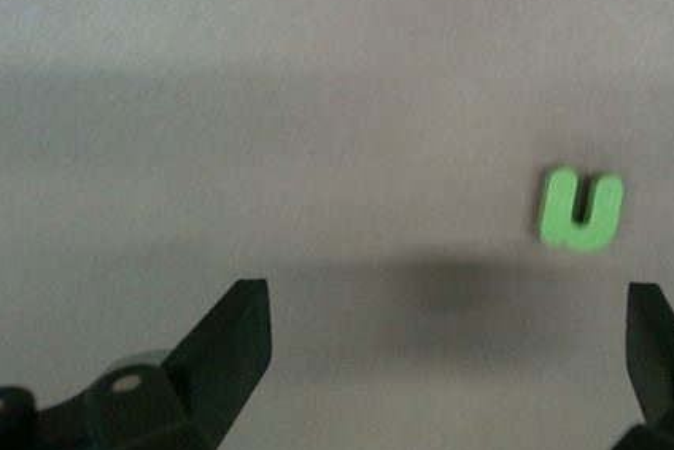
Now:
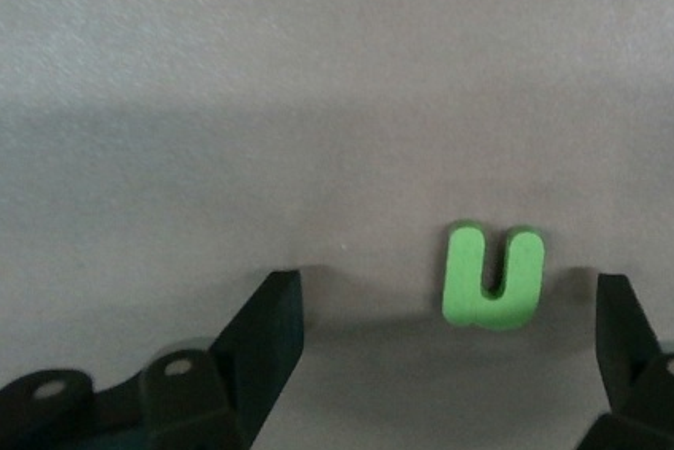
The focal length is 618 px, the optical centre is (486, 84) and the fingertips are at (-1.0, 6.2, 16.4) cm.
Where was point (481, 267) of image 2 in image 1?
[573, 200]
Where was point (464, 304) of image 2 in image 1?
[558, 228]
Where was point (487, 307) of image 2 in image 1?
[575, 232]
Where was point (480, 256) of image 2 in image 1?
[573, 191]
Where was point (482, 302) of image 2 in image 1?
[571, 228]
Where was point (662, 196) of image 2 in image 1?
out of view
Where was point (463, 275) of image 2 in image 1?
[558, 206]
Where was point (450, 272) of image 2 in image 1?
[548, 202]
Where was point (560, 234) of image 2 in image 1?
[635, 181]
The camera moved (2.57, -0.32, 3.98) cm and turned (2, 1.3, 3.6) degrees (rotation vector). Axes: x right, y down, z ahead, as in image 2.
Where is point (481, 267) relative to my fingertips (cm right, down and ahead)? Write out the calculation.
In image 1: (573, 200)
Lens distortion: small
Corrected for the turn = (573, 200) rotated by (-2, -1.3, -3.6) degrees = (567, 217)
Disparity in x = 567 - 481 = 86 px
Pixels from centre = 567 - 486 = 81 px
Depth = (focal length * move right - pixels from centre * move ahead) / disparity = (618 * 2.57 - 81 * 3.98) / 86 = (1588.26 - 322.38) / 86 = 1265.88 / 86 = 14.7 cm
Right of the camera = (x - centre x) * depth / focal length = (481 - 486) * 14.7 / 618 = -0.1 cm
Down from the camera = (y - centre y) * depth / focal length = (267 - 84) * 14.7 / 618 = 4.4 cm
Offset = (right, down, depth) - fingertips = (-0.1, 4.4, 14.7) - (-1.0, 6.2, 16.4) = (0.9, -1.8, -1.7) cm
Would the fingertips close on that exact spot? no
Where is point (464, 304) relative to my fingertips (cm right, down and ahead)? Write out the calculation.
In image 1: (558, 228)
Lens distortion: small
Corrected for the turn = (558, 228) rotated by (-2, -1.3, -3.6) degrees = (554, 246)
Disparity in x = 554 - 464 = 90 px
Pixels from centre = 554 - 486 = 68 px
Depth = (focal length * move right - pixels from centre * move ahead) / disparity = (618 * 2.57 - 68 * 3.98) / 90 = (1588.26 - 270.64) / 90 = 1317.62 / 90 = 14.6 cm
Right of the camera = (x - centre x) * depth / focal length = (464 - 486) * 14.6 / 618 = -0.5 cm
Down from the camera = (y - centre y) * depth / focal length = (304 - 84) * 14.6 / 618 = 5.2 cm
Offset = (right, down, depth) - fingertips = (-0.5, 5.2, 14.6) - (-1.0, 6.2, 16.4) = (0.5, -1.0, -1.8) cm
Would the fingertips close on that exact spot? maybe
